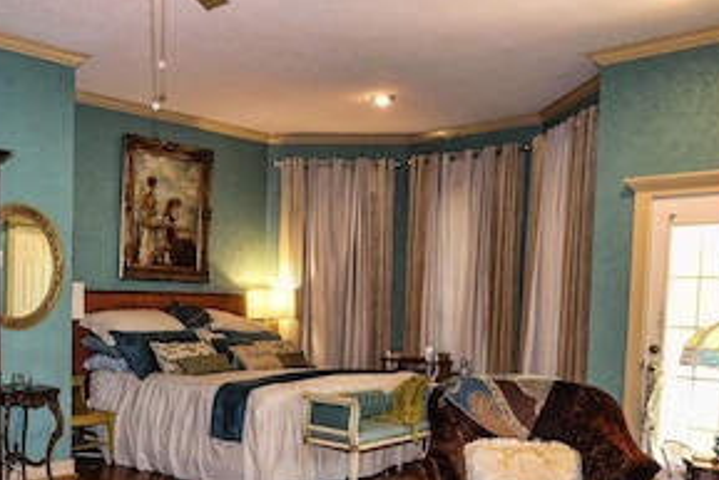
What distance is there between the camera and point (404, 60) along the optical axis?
5919mm

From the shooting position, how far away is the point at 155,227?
7.05m

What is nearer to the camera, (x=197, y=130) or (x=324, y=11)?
(x=324, y=11)

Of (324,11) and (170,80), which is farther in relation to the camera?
(170,80)

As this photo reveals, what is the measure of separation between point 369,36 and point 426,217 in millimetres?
3106

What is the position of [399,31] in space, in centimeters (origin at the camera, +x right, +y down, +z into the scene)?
(20, -130, 526)

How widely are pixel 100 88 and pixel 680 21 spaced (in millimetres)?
4170

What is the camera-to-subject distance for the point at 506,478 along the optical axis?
3478mm

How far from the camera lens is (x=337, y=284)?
8.21 metres

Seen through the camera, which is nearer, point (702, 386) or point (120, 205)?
point (702, 386)

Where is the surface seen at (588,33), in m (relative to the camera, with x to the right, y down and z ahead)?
(1.38, -1.27, 5.53)

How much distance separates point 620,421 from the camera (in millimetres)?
3764

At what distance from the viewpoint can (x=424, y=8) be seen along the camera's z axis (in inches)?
192

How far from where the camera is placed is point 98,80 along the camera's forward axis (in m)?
6.13

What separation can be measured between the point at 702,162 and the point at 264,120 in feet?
12.6

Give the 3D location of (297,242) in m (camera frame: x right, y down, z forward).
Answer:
(-0.69, 0.04, 8.22)

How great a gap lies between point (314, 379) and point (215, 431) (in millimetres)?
951

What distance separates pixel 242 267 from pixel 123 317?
2.03m

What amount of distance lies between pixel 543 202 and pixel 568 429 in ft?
11.5

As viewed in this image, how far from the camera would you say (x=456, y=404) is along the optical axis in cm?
378

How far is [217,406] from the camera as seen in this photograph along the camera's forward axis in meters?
5.04

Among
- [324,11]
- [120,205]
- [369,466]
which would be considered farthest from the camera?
[120,205]

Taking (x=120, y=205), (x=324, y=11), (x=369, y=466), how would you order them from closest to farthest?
(x=324, y=11) < (x=369, y=466) < (x=120, y=205)
